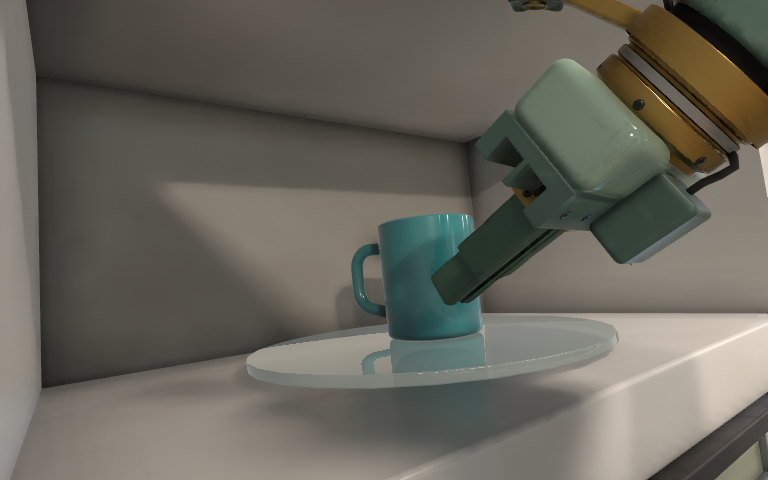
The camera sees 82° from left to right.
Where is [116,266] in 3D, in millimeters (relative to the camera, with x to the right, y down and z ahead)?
(-232, 23, 383)

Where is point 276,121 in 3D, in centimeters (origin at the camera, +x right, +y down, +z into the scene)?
(-11.9, -13.1, 48.9)

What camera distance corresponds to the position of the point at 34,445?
0.20 m

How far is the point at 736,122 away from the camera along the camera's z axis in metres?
0.15

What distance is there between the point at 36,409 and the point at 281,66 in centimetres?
30.9

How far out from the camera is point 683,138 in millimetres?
161

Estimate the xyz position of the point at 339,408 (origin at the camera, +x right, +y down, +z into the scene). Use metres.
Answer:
(-0.021, 0.080, 0.209)

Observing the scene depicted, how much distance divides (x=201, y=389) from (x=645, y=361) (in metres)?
0.27

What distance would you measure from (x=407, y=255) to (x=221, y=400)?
157mm

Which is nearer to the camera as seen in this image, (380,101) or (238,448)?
(238,448)

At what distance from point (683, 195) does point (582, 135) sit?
1.98 inches

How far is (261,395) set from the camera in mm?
251

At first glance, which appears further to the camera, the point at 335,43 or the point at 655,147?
the point at 335,43

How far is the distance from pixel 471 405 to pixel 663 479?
104 millimetres

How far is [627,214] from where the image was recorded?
180 millimetres

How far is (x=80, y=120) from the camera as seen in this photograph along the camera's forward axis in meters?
0.38

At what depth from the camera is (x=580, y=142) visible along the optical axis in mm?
155

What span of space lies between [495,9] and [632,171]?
9.12 inches

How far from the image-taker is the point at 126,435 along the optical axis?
0.647ft

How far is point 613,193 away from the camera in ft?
0.56

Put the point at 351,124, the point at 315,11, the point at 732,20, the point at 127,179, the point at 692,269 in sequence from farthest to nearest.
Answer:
1. the point at 351,124
2. the point at 692,269
3. the point at 127,179
4. the point at 315,11
5. the point at 732,20

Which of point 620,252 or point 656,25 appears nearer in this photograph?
point 656,25

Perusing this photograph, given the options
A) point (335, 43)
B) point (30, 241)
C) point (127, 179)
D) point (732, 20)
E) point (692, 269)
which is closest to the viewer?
point (732, 20)
